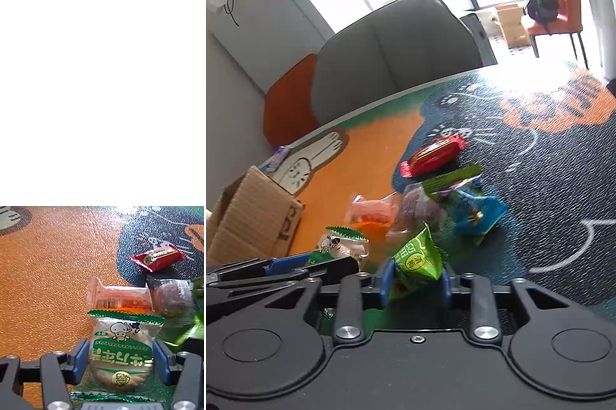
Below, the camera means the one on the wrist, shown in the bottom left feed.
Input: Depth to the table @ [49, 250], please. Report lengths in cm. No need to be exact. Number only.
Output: 25
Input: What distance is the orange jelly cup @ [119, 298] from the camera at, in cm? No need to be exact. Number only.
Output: 20
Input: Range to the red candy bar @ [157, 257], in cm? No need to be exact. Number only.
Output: 25
